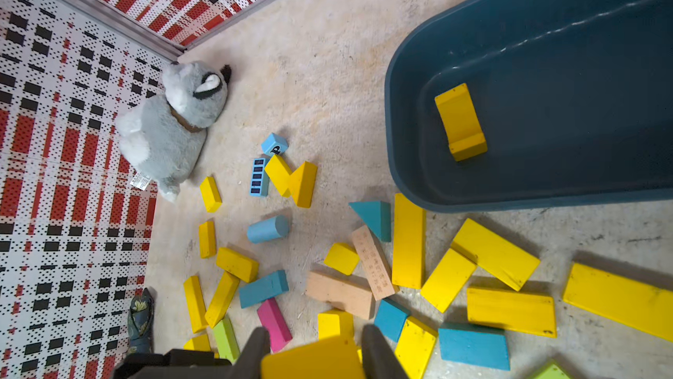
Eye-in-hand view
### Would a finger opening of 40mm be too small for the yellow block at (490, 251)? (Y/N)
N

### Express, in the camera's frame, the shift needed to bring the dark teal rectangular plastic bin at (565, 48) to the location of the yellow block at (490, 251): left/right, up/down, forward/back. (Unit: mm)
61mm left, 162mm down, 6mm forward

